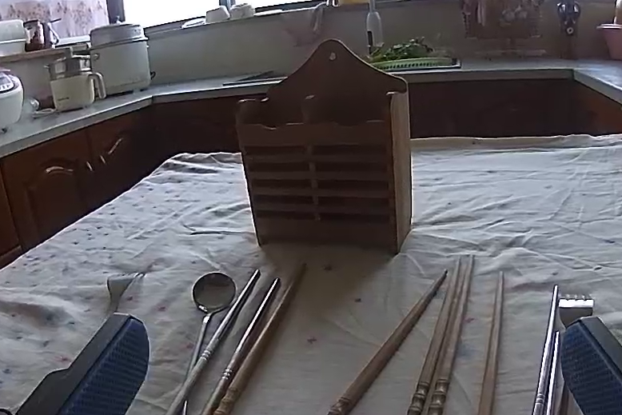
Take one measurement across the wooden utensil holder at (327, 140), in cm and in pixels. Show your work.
True span ≈ 19.0 cm
Edge pixels: (321, 44), (325, 242)
Span in the image = √((325 − 321)² + (242 − 44)²) = 198 px
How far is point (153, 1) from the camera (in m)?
2.353
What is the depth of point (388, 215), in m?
0.424
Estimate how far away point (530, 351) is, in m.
0.274
